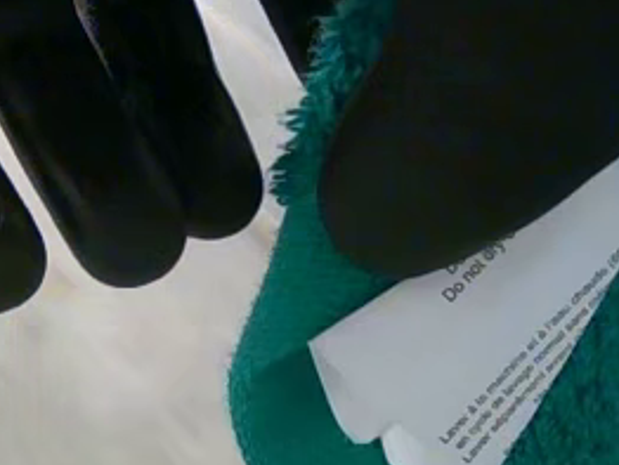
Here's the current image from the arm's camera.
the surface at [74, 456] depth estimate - 0.566 m.
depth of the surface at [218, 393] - 0.590 m.
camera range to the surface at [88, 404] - 0.587 m.
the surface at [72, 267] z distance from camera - 0.649 m.
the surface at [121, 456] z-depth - 0.566 m.
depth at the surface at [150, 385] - 0.594 m.
